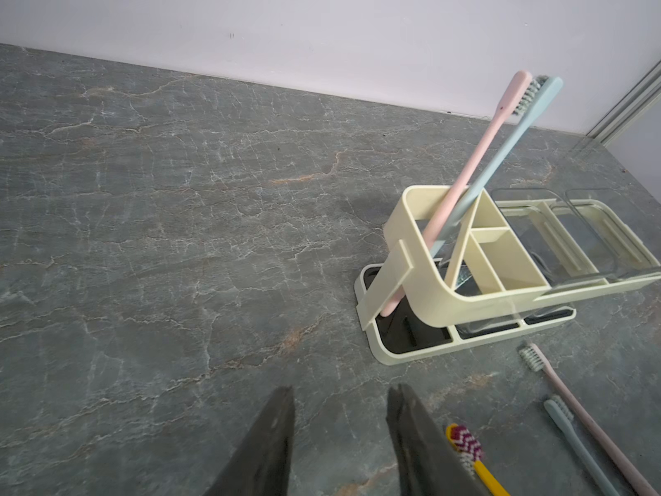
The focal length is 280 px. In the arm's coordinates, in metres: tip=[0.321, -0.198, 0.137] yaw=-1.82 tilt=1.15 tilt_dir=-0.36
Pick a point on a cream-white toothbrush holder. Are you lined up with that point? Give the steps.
Cream-white toothbrush holder: at (426, 275)
Where the gripper would land if lowered straight down: (293, 440)
Offset right in the image ≈ 0.055 m
Offset up in the image ≈ 0.064 m
Image right, in the arm's axes = (cos(yaw), sin(yaw)) = (cos(-1.82), sin(-1.82)) = (-0.247, -0.969)
Image up, in the arm's axes = (-sin(yaw), cos(yaw)) = (0.969, -0.247)
Move = offset right * image right + offset up * image up = 0.055 * (-0.247, -0.969) + 0.064 * (0.969, -0.247) = (0.048, -0.069) m
New position = tip + move = (0.321, -0.198) + (0.048, -0.069) = (0.369, -0.267) m
Distance to move = sqrt(0.048^2 + (-0.069)^2) = 0.084 m
Lined up (within 0.02 m)? 0.084 >= 0.02, so no
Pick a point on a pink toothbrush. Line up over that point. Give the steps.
Pink toothbrush: at (477, 158)
Where the gripper would land if lowered straight down: (293, 440)
Offset right in the image ≈ 0.088 m
Offset up in the image ≈ 0.132 m
Image right, in the arm's axes = (cos(yaw), sin(yaw)) = (cos(-1.82), sin(-1.82)) = (-0.247, -0.969)
Image up, in the arm's axes = (-sin(yaw), cos(yaw)) = (0.969, -0.247)
Move = offset right * image right + offset up * image up = 0.088 * (-0.247, -0.969) + 0.132 * (0.969, -0.247) = (0.106, -0.118) m
New position = tip + move = (0.321, -0.198) + (0.106, -0.118) = (0.427, -0.316) m
Distance to move = sqrt(0.106^2 + (-0.118)^2) = 0.159 m
Lined up before moving (within 0.02 m)? 0.159 >= 0.02, so no
